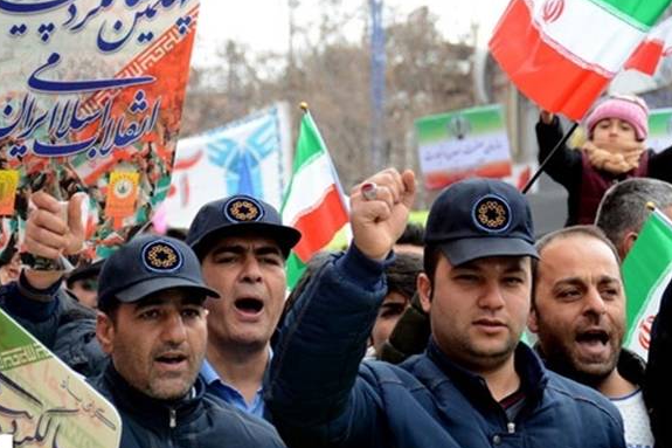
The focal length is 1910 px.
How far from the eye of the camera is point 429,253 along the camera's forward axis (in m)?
4.47

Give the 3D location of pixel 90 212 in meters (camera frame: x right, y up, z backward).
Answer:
(-0.62, 0.03, -4.82)

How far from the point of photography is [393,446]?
4.27 metres

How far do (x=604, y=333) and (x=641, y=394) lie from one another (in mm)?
189

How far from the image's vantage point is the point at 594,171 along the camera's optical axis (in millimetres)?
7832

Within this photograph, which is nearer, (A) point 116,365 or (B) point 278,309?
(A) point 116,365

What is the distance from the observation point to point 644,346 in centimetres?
602

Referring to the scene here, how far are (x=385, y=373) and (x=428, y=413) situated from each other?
0.14 metres

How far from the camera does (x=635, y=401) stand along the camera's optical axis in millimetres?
5073

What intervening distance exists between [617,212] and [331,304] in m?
2.79

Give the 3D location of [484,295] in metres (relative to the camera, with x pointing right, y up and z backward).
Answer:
(0.34, -0.16, -4.39)

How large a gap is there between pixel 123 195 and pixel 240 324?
2.13 feet

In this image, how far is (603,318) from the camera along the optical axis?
5092 mm

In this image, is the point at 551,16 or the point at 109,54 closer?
the point at 109,54

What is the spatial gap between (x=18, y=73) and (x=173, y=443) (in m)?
1.05

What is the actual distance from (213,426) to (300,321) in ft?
1.84

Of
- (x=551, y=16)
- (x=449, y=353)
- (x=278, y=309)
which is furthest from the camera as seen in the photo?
(x=551, y=16)

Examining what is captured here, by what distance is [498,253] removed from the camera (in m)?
4.31

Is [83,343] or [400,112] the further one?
[400,112]

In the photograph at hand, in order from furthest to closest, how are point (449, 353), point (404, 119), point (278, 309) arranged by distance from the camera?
1. point (404, 119)
2. point (278, 309)
3. point (449, 353)

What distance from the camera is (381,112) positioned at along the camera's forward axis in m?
35.4

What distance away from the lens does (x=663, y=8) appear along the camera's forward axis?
7708 mm

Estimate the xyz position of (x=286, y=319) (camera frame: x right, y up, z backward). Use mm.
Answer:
(-109, -212, -4234)
